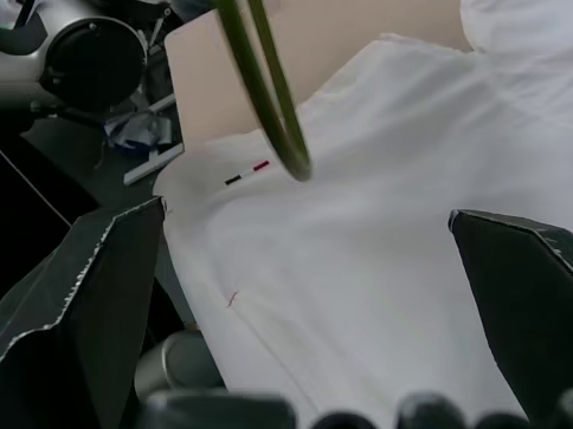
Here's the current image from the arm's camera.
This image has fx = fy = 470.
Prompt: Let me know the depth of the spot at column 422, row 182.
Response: about 0.280m

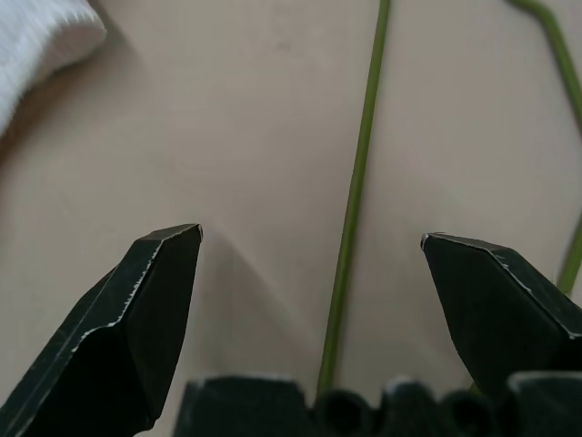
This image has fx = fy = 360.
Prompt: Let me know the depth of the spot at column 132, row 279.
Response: about 0.064m

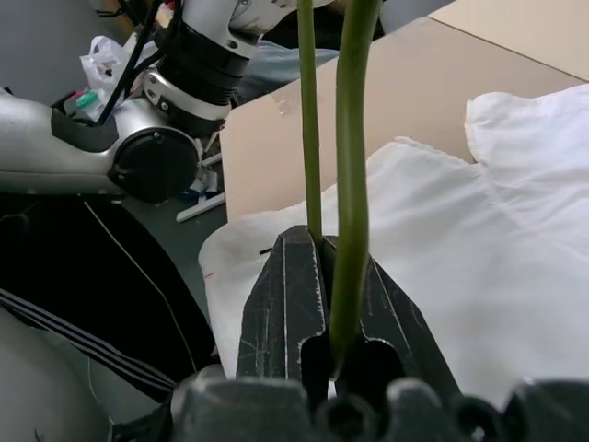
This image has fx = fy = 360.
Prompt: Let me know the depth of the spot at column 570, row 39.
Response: about 0.381m

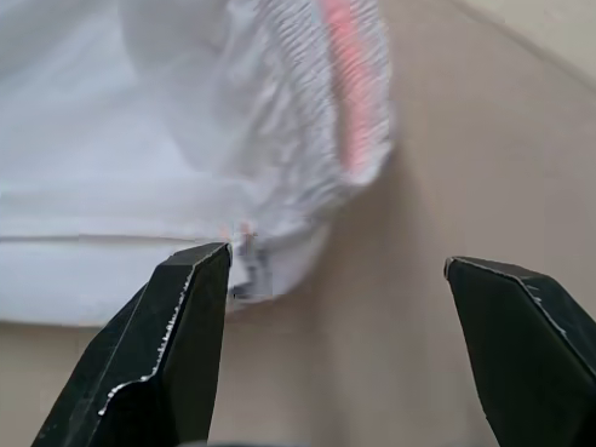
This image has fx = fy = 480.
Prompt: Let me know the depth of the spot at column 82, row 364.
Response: about 0.062m

